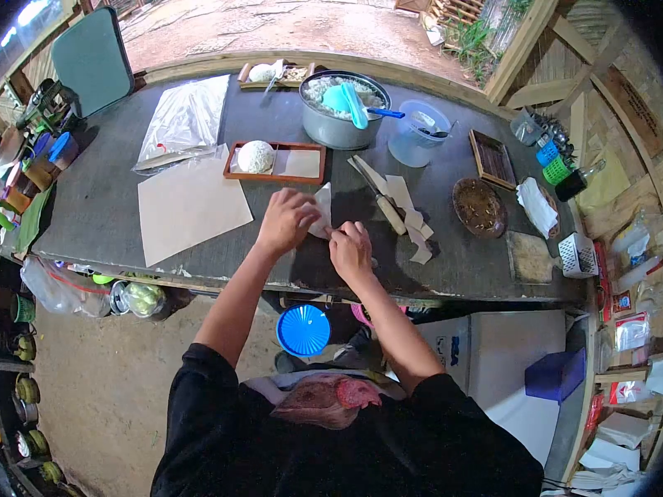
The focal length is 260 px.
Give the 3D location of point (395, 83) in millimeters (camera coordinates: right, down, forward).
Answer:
(252, -636, 809)

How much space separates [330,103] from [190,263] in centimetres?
51.1

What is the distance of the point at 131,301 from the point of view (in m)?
1.038

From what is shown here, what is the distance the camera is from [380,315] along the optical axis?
430 millimetres

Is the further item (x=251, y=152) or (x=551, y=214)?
(x=551, y=214)

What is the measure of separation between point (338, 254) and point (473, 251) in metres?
0.380

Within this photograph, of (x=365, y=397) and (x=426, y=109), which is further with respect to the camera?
(x=426, y=109)

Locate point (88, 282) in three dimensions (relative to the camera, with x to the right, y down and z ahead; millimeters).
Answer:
(-1641, 204, 1119)

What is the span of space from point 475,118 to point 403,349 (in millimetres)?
969

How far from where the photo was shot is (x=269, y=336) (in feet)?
4.468

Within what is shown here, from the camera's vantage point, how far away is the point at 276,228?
44.7cm

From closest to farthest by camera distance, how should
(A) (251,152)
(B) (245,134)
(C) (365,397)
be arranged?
(C) (365,397) < (A) (251,152) < (B) (245,134)

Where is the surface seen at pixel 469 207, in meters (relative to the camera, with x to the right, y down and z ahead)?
(0.386, -0.116, 0.630)

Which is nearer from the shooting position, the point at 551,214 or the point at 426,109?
the point at 426,109

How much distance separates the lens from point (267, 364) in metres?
1.288

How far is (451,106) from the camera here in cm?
82.8

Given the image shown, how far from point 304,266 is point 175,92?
0.823 metres

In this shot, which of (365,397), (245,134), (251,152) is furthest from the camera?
(245,134)

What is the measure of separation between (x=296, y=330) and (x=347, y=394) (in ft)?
2.939

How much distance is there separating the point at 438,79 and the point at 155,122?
106.5 centimetres

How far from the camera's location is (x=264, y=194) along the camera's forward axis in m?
0.597

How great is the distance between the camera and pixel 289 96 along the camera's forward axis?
71.5cm

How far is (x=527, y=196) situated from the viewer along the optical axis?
2.251ft
